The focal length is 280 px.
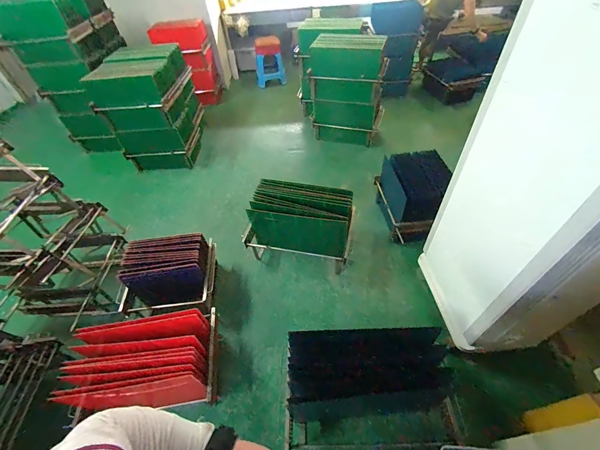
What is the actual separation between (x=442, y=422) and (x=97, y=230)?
2167 mm

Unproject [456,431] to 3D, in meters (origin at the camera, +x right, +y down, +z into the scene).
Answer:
(0.636, 0.840, 1.144)

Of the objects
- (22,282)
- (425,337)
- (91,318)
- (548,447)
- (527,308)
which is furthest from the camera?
(91,318)

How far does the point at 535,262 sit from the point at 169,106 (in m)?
2.749

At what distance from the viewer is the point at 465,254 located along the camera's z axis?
4.790ft

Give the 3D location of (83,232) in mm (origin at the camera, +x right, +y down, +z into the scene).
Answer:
(-1376, 45, 1789)

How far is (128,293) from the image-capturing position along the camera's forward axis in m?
1.629

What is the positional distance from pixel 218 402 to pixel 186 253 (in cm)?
81.5

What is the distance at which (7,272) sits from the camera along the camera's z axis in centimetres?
137.8

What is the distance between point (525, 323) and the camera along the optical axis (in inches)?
57.38

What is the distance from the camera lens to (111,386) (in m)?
1.203

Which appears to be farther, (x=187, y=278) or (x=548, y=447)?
(x=187, y=278)

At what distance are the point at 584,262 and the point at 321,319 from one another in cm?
120.3

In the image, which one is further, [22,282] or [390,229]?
[390,229]

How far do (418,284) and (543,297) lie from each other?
85.3cm

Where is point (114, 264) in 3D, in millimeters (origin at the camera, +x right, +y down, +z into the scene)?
(-1266, 271, 1919)

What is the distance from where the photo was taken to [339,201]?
5.956 ft

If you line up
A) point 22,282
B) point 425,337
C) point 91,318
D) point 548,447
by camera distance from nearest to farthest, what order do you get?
1. point 548,447
2. point 425,337
3. point 22,282
4. point 91,318

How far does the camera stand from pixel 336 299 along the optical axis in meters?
1.803

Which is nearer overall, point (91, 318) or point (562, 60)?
point (562, 60)

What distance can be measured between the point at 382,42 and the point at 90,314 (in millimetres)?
2866

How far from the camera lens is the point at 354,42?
2.376 meters

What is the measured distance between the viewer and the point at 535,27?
861mm
